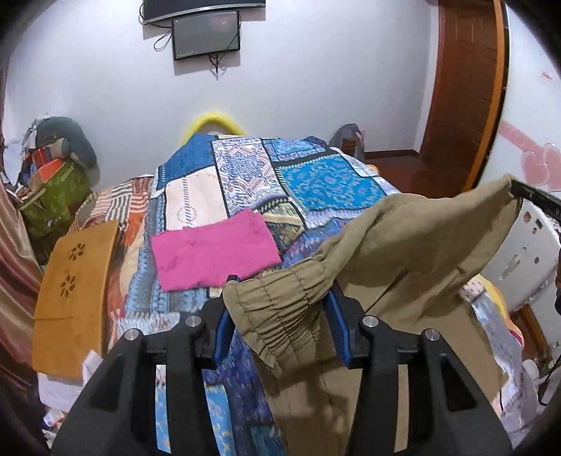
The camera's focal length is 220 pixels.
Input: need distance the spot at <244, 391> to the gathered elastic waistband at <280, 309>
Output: roughly 19.5 cm
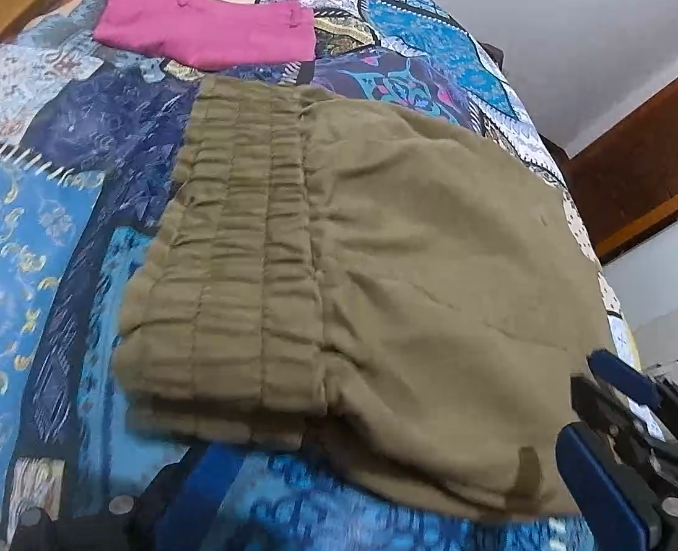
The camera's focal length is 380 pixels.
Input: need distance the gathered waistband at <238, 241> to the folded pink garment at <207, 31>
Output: roughly 38.0 cm
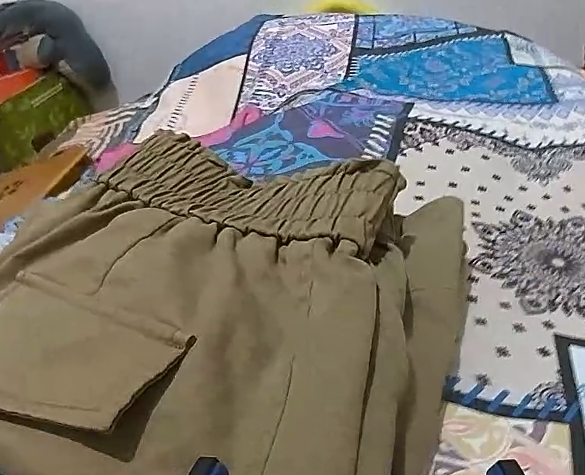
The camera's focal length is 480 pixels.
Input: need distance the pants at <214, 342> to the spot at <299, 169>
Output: roughly 20.7 cm
